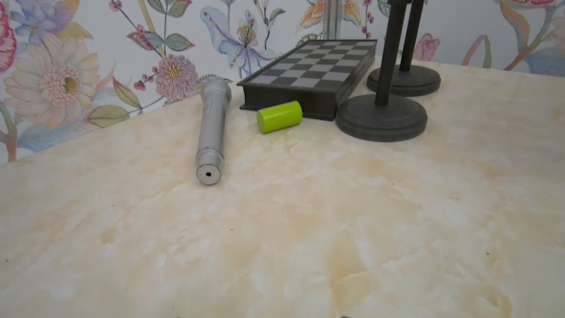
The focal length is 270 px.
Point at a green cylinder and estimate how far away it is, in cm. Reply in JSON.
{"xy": [279, 117], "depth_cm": 36.2}
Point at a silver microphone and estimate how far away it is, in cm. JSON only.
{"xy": [216, 90], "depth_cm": 40.6}
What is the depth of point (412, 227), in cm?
22.0
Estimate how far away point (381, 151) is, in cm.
31.0
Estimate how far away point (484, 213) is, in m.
0.225
